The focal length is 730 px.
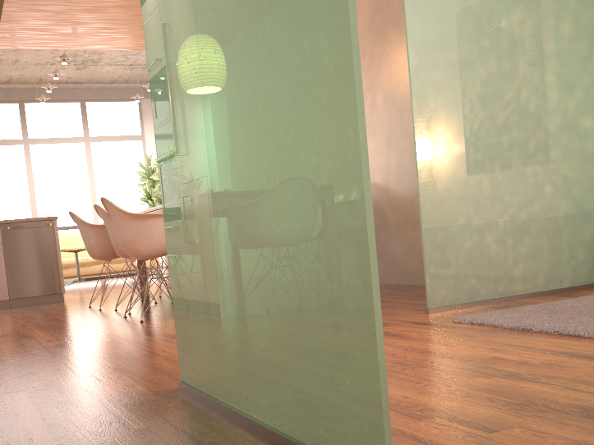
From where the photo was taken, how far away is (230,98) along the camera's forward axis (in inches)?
71.0

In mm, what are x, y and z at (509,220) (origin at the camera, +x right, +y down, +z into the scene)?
(1185, -7, 4118)

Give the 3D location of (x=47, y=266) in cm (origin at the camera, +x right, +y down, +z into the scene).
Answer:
(-258, 45, 739)

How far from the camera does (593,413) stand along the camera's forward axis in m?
1.73

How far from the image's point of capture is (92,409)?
223 cm

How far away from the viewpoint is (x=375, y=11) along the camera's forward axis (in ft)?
19.5

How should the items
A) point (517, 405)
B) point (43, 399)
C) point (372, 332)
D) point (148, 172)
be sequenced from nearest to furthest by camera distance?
point (372, 332), point (517, 405), point (43, 399), point (148, 172)

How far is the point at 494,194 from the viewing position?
13.4ft

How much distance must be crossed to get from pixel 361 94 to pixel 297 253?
394 millimetres

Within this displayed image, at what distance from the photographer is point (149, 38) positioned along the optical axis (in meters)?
2.40

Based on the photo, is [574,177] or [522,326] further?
[574,177]

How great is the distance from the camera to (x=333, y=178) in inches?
53.9

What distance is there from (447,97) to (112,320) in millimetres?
2709

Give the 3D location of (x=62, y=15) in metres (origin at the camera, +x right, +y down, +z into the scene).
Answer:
(-2.26, -2.00, 7.14)

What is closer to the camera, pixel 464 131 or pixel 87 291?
pixel 464 131

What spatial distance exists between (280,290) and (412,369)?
98 centimetres

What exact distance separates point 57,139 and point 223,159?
11.3 meters

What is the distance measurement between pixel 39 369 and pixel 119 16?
506 cm

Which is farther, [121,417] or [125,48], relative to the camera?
[125,48]

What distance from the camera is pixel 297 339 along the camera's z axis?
5.13ft

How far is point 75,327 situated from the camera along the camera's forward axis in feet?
15.8

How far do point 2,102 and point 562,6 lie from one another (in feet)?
33.1

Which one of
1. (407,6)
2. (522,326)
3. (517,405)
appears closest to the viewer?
(517,405)
